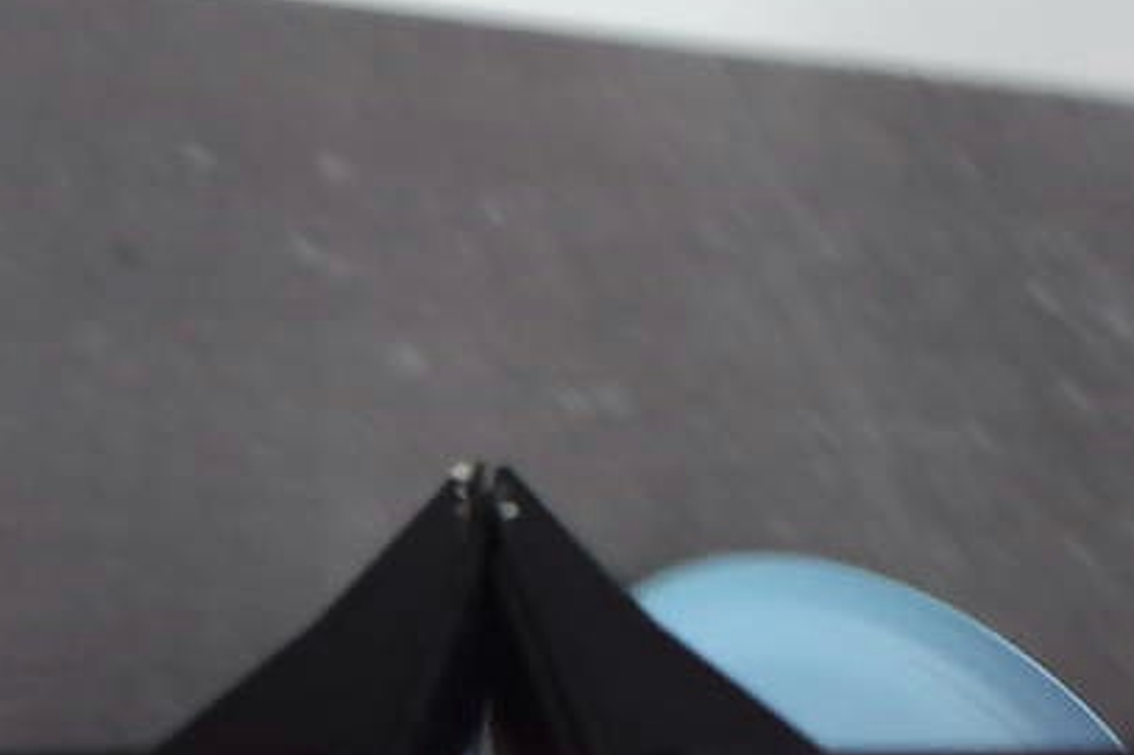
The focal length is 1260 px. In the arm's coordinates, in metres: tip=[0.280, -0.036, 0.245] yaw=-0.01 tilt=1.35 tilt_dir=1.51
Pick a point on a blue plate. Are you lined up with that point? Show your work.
Blue plate: pixel (851, 658)
Where the gripper would land if lowered vertically: below the picture
Error right in the picture: about 0.174 m
Error up in the picture: about 0.186 m
Picture right, in the arm's axes = (cos(yaw), sin(yaw)) = (cos(-0.01), sin(-0.01)) = (1.000, -0.010)
Picture up, in the arm's axes = (-sin(yaw), cos(yaw)) = (0.010, 1.000)
Move = error right * picture right + error up * picture up = 0.174 * (1.000, -0.010) + 0.186 * (0.010, 1.000) = (0.176, 0.184) m
New position = tip + move = (0.280, -0.036) + (0.176, 0.184) = (0.456, 0.148) m
Length of the move = sqrt(0.176^2 + 0.184^2) = 0.255 m
Lined up (within 0.02 m)? 0.255 >= 0.02, so no
